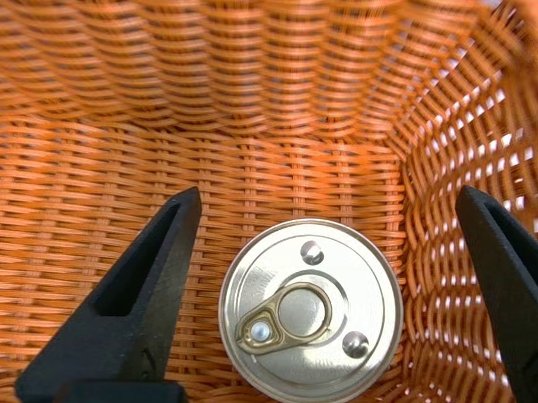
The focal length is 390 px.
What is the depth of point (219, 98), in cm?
17.7
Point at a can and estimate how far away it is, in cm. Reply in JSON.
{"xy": [310, 295], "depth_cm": 14.5}
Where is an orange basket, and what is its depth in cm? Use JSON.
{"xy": [326, 108], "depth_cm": 18.7}
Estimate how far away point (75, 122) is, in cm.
19.4
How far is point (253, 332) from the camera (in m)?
0.139
